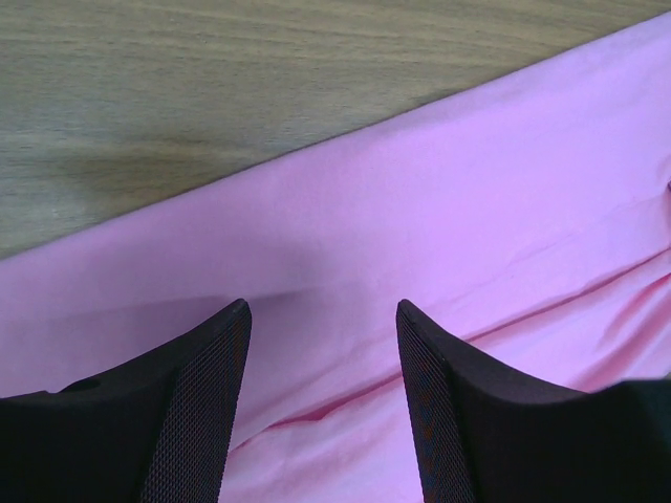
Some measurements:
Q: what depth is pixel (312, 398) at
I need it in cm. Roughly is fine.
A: 18 centimeters from the camera.
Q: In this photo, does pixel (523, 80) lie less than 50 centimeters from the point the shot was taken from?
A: Yes.
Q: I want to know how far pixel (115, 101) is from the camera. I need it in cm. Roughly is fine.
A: About 14 centimeters.
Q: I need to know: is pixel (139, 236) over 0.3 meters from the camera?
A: No.
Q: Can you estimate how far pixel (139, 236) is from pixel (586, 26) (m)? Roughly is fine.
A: About 0.25 meters, straight-line.
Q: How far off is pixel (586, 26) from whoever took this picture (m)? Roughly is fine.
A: Estimated at 0.22 meters.
